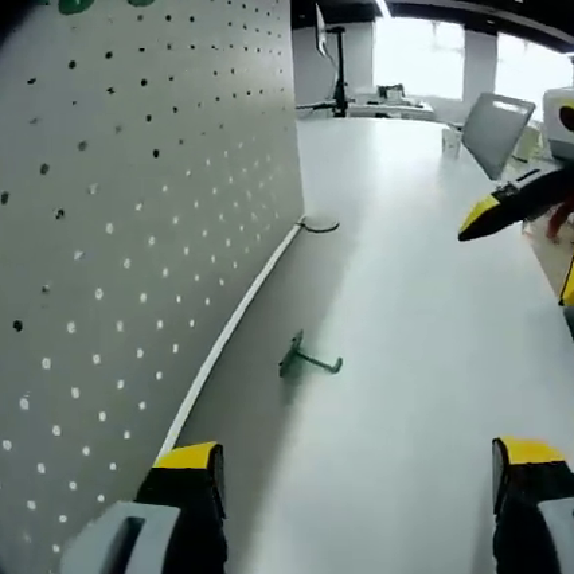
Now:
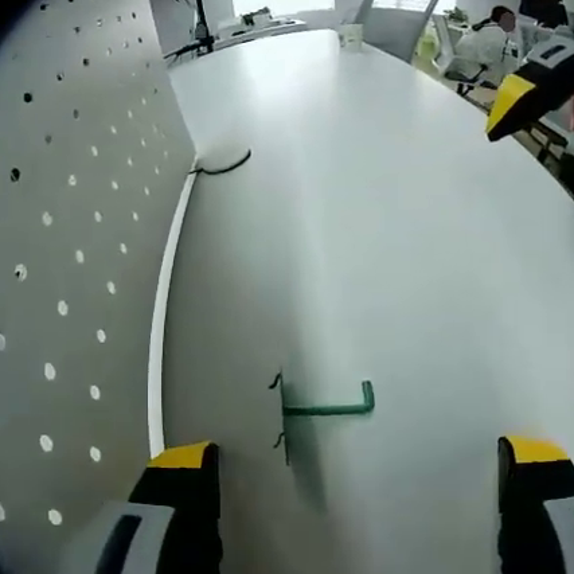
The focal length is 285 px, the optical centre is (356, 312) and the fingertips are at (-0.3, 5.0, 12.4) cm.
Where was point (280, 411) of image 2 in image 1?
[291, 353]
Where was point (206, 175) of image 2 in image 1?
[306, 230]
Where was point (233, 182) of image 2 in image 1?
[321, 242]
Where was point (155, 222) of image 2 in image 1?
[255, 248]
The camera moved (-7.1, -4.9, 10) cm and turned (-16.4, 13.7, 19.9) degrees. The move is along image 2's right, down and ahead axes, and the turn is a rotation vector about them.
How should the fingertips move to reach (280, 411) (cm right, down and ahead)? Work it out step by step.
In image 1: (291, 353)
Lens distortion: small
With the camera's turn undone = (291, 353) rotated by (16.4, -13.7, -19.9) degrees = (221, 306)
Parallax in y = 306 - 411 = -105 px
Pixels from centre = 306 - 312 = -6 px
Depth = (focal length * move down - pixels from centre * move ahead) / parallax = (285 * (-4.9) - (-6) * 10) / (-105) = (-1396.5 - (-60)) / (-105) = -1336.5 / (-105) = 12.7 cm
Right of the camera ≈ -3.6 cm
Down from the camera ≈ 4.8 cm
Offset = (right, down, depth) - fingertips = (-3.6, 4.8, 12.7) - (-0.3, 5.0, 12.4) = (-3.3, -0.2, 0.3) cm
Between the fingers? maybe
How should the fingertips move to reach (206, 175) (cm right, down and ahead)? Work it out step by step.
In image 1: (306, 230)
Lens distortion: too large to triangulate
Depth by eye ≈ 21.8 cm
Right of the camera ≈ -14.0 cm
Down from the camera ≈ -12.9 cm
Offset = (right, down, depth) - fingertips = (-14.0, -12.9, 21.8) - (-0.3, 5.0, 12.4) = (-13.7, -17.9, 9.4) cm
Between the fingers? no
